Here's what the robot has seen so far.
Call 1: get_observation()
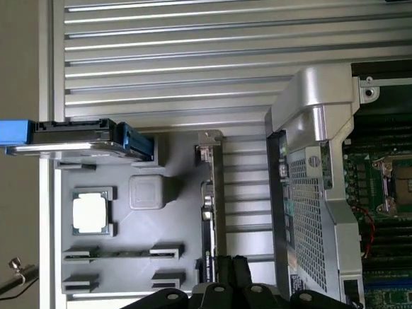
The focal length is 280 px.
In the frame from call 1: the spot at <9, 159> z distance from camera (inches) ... 51.4
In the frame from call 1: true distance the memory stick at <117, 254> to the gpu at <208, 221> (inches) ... 5.6
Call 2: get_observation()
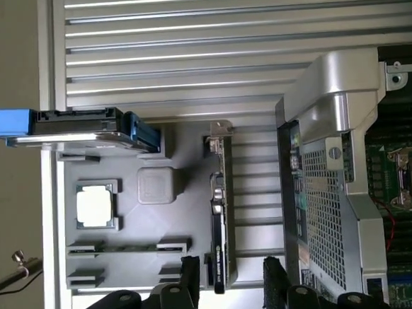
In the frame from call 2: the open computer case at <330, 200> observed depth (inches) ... 8.9
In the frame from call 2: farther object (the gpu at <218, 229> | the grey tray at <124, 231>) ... grey tray
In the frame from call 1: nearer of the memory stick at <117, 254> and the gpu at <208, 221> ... gpu
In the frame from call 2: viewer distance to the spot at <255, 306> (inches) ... 13.6
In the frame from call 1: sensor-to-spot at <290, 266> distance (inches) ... 13.0
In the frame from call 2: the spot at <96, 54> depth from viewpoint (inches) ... 15.0
